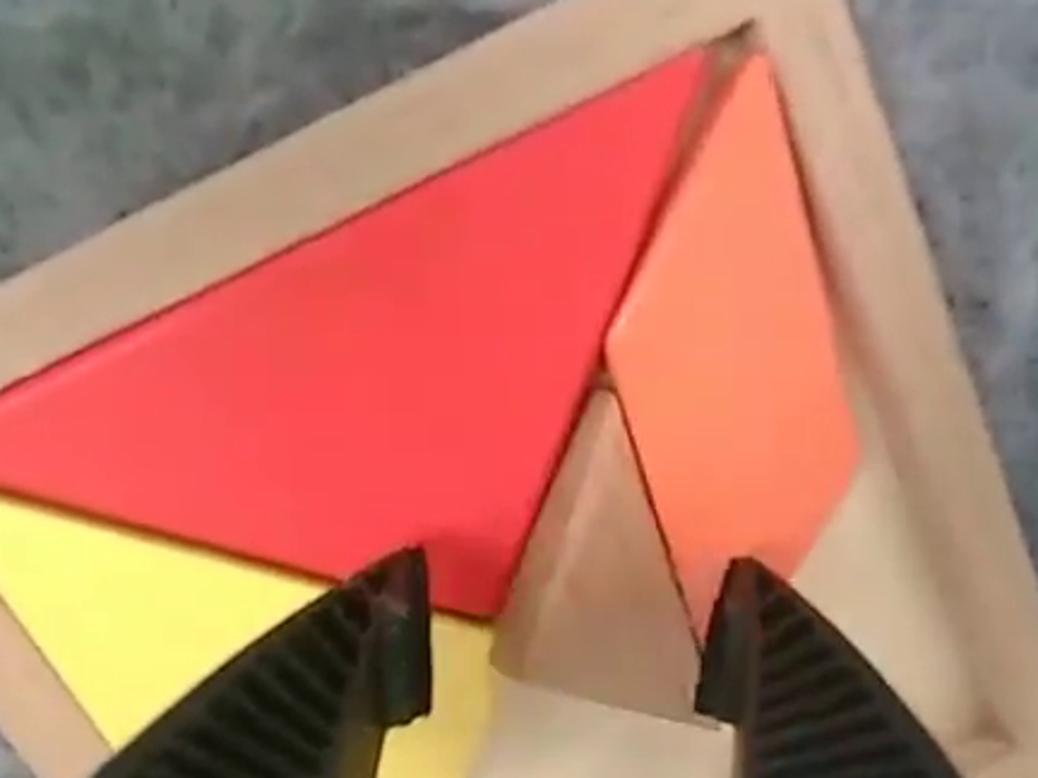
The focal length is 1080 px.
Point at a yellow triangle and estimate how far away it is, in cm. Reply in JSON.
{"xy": [142, 608], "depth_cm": 12.8}
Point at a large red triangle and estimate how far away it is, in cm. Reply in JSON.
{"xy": [361, 368], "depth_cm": 12.5}
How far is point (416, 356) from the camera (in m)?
0.125
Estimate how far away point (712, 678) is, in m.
0.118
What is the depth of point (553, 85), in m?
0.120
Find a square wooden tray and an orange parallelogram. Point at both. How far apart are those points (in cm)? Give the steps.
Square wooden tray: at (287, 212), depth ≈ 12.0 cm
Orange parallelogram: at (746, 344), depth ≈ 13.1 cm
Gap across the image ≈ 5.5 cm
Depth gap = 13.1 - 12.0 = 1.1 cm
Distance = √(gap across the image² + depth gap²) = √(5.5² + 1.1²) = 5.6 cm
